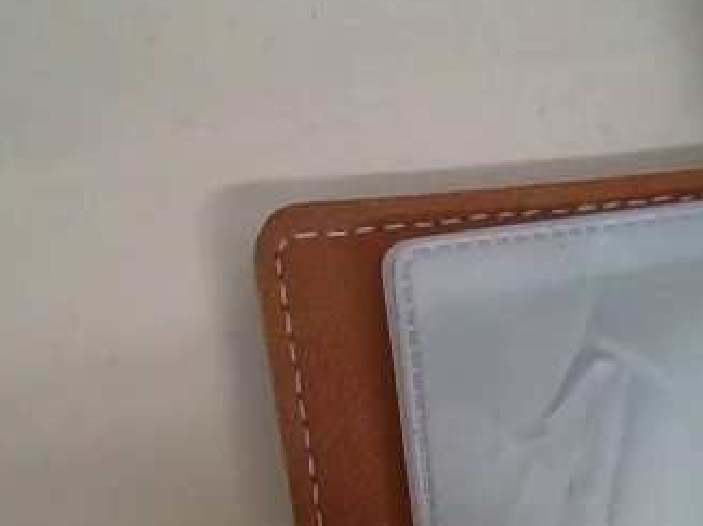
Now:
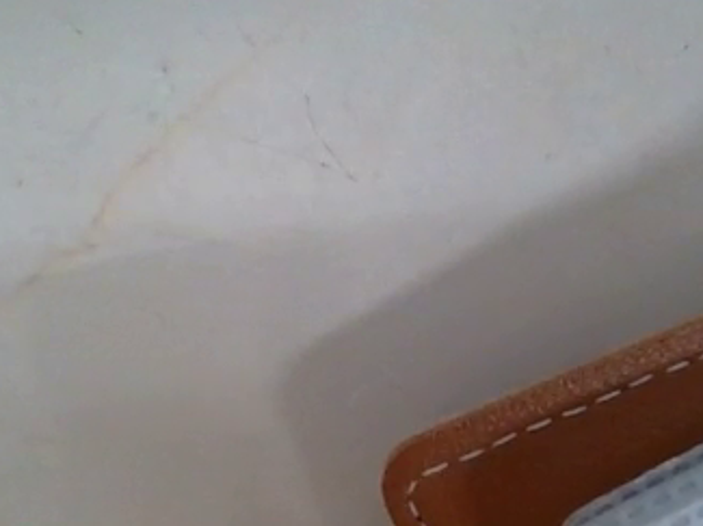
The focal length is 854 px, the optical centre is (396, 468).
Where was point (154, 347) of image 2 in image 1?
out of view
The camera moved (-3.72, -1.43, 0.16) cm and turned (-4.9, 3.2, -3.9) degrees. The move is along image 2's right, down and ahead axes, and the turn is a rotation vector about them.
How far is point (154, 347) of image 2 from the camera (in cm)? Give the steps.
Match in image 1: out of view, so can't triangulate
Depth ≈ 7.4 cm
